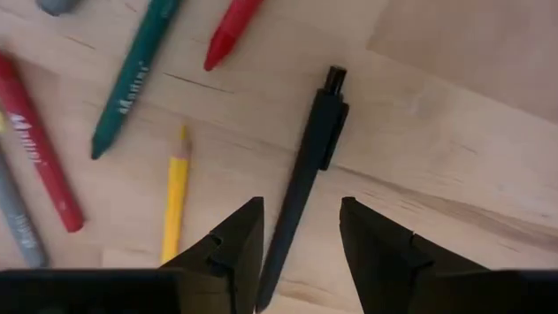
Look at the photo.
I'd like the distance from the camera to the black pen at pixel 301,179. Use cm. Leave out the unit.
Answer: 12.2
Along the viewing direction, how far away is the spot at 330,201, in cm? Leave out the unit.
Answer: 13.1
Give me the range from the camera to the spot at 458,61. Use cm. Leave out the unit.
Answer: 10.0
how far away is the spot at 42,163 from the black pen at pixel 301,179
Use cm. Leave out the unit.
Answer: 11.2
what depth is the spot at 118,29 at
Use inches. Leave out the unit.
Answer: 4.0
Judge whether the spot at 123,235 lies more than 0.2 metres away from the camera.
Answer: No.
